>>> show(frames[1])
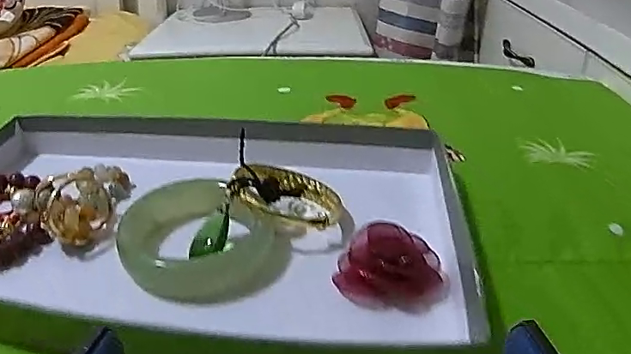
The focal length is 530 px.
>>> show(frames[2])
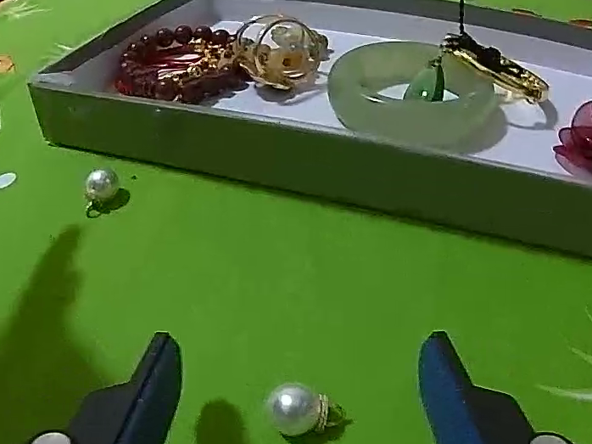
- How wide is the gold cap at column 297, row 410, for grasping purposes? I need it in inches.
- roughly 0.6 inches
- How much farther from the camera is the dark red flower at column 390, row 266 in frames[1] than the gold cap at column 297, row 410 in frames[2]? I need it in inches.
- 4.2 inches
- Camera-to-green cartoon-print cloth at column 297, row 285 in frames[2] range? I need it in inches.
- roughly 6.5 inches
